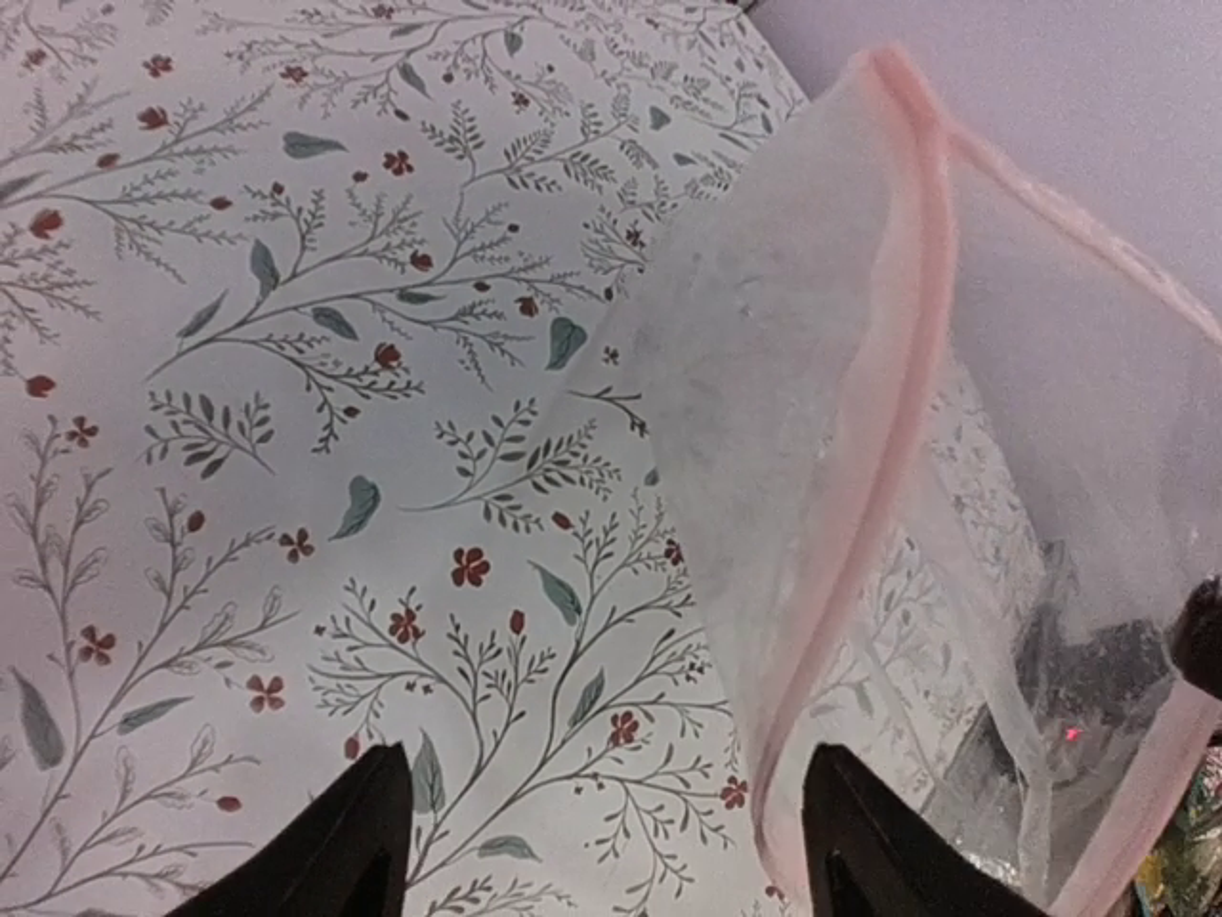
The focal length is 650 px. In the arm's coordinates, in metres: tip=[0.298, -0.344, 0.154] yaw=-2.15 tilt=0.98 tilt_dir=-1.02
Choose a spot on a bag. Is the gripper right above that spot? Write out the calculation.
Bag: at (892, 593)
Where the gripper would land: (380, 733)
Gap right in the picture ~ 0.317 m
Gap up in the picture ~ 0.080 m
Picture right, in the arm's axes = (cos(yaw), sin(yaw)) = (cos(-2.15), sin(-2.15)) = (-0.547, -0.837)
Picture up, in the arm's axes = (-sin(yaw), cos(yaw)) = (0.837, -0.547)
Move = gap right * picture right + gap up * picture up = 0.317 * (-0.547, -0.837) + 0.080 * (0.837, -0.547) = (-0.106, -0.309) m
New position = tip + move = (0.298, -0.344) + (-0.106, -0.309) = (0.192, -0.653) m
Length of the move = sqrt((-0.106)**2 + (-0.309)**2) = 0.327 m
Lined up (within 0.02 m)? 0.327 >= 0.02, so no
